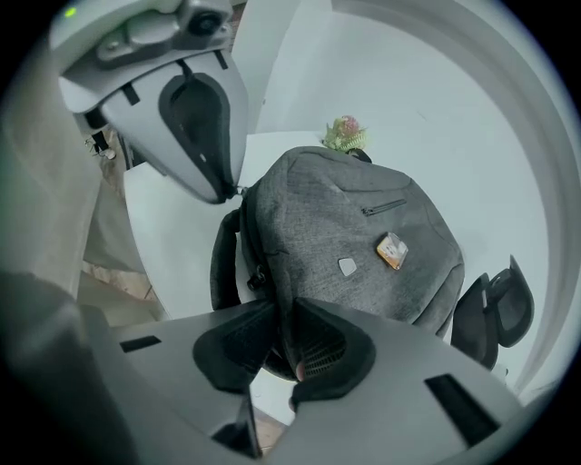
Input: How far back from the lens is the orange tag? Give it in cm.
Output: 17.0 centimeters
